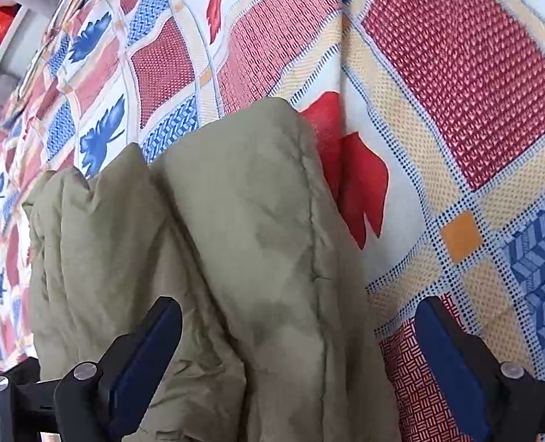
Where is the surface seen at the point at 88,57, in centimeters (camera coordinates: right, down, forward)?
(-35.5, -30.4, 51.9)

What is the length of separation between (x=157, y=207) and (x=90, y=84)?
1.624ft

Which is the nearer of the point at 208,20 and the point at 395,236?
the point at 395,236

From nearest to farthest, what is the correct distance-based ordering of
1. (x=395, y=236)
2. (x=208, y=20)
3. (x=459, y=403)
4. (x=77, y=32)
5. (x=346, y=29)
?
(x=459, y=403) → (x=395, y=236) → (x=346, y=29) → (x=208, y=20) → (x=77, y=32)

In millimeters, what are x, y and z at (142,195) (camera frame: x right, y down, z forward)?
(-66, -13, 163)

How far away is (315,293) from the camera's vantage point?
4.77 inches

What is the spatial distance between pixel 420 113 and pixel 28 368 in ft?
1.104

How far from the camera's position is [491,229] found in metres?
0.132

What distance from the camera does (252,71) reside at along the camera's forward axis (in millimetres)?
248

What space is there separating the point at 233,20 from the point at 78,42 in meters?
0.488

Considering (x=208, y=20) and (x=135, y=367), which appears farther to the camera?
(x=208, y=20)

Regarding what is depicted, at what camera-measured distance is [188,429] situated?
4.54 inches

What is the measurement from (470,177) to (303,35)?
15.0 centimetres

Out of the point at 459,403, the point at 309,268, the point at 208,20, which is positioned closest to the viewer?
the point at 459,403

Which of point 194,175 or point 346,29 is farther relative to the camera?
point 346,29

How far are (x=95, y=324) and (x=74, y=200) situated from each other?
0.212 feet

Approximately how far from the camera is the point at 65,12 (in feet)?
2.108

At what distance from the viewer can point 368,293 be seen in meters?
0.178

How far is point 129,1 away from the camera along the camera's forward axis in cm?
48.4

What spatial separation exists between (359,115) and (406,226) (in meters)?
0.069

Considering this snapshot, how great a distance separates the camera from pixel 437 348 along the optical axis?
8.6 cm

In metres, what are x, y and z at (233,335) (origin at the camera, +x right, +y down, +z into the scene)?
(-0.018, 0.052, 0.146)

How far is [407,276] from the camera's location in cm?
16.0
